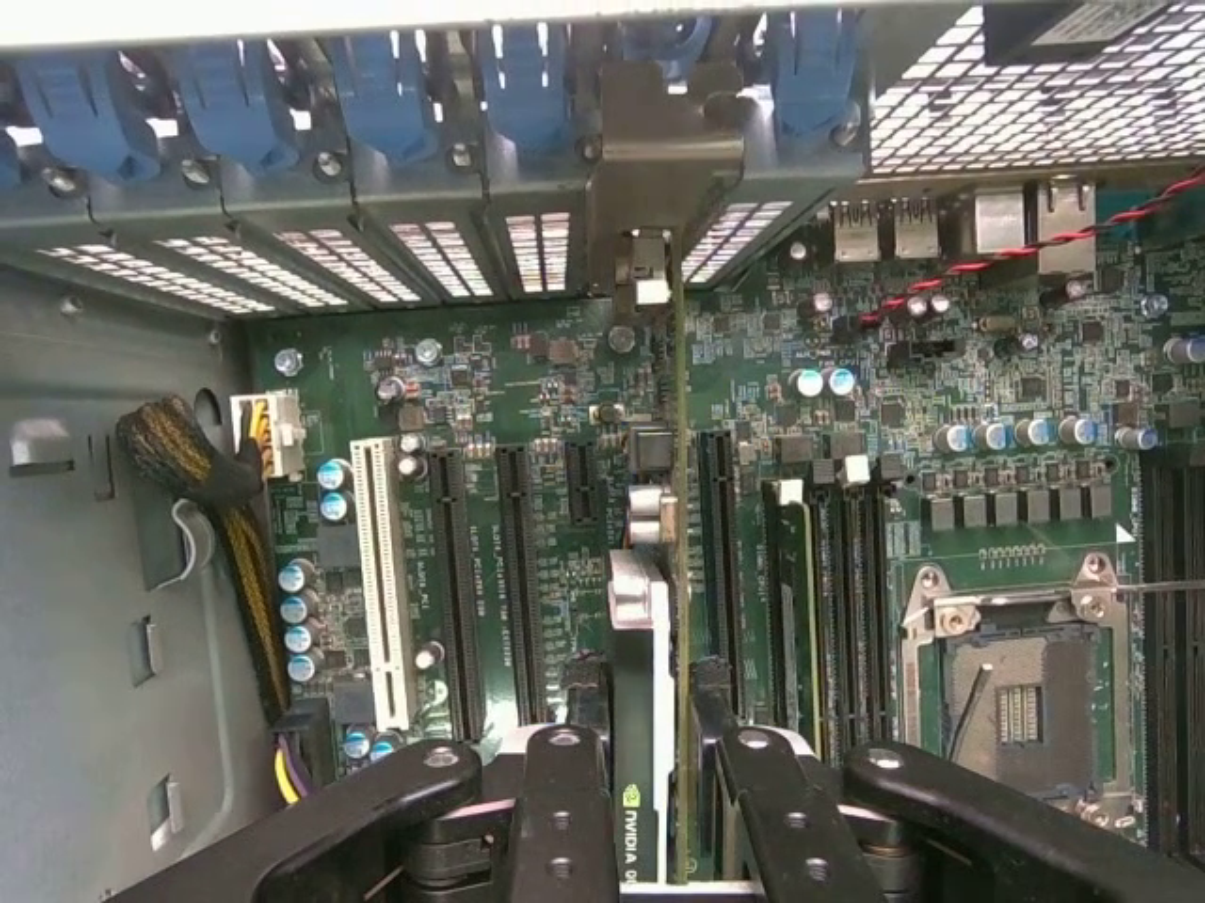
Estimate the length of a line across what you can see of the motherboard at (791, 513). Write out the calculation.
Actual size ≈ 27.7 cm
Endpoints: (283, 479), (1150, 537)
Size in pixels = √((1150 − 283)² + (537 − 479)²) = 869 px
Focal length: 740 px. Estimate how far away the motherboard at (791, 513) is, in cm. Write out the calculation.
Depth = focal length × actual size ÷ size in pixels = 740 × 27.7 ÷ 869 = 23.6 cm
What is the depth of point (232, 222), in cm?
12.0
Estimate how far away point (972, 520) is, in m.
0.230
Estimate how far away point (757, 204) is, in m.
0.132
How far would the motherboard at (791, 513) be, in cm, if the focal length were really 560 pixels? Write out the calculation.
Depth = focal length × actual size ÷ size in pixels = 560 × 27.7 ÷ 869 = 17.9 cm
